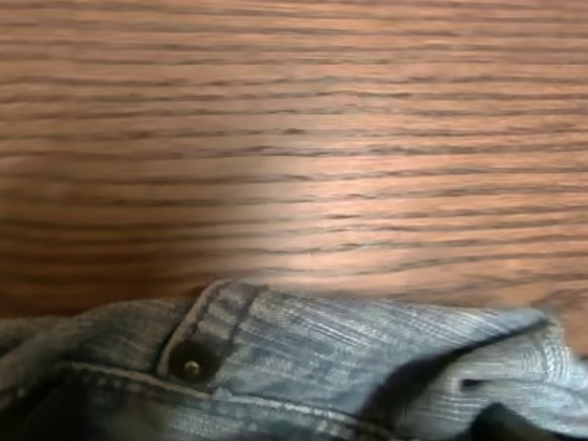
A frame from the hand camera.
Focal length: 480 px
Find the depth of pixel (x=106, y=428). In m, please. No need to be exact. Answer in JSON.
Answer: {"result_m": 0.09}
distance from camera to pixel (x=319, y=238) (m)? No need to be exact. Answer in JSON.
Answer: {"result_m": 0.11}
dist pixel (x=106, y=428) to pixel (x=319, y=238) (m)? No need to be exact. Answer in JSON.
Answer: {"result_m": 0.06}
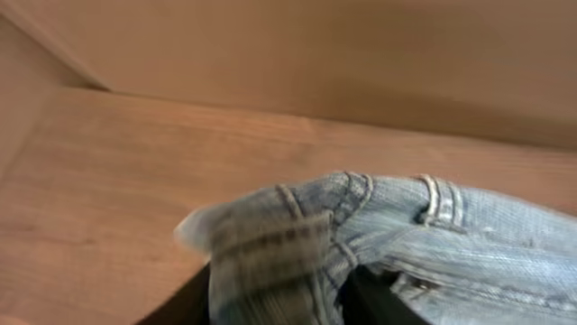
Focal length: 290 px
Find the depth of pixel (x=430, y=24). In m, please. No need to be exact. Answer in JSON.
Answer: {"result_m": 0.27}
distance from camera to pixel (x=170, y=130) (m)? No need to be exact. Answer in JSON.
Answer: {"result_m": 0.49}
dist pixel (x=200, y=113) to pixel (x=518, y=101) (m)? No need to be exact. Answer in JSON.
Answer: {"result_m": 0.44}
